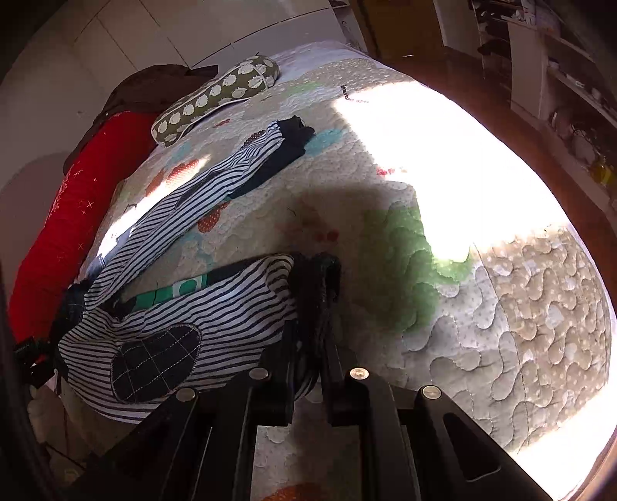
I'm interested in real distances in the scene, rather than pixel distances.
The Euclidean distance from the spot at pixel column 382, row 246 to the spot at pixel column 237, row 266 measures 110 mm.
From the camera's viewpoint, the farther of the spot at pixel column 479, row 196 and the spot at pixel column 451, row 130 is the spot at pixel column 451, row 130.
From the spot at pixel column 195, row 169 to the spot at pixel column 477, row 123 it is 418 mm.
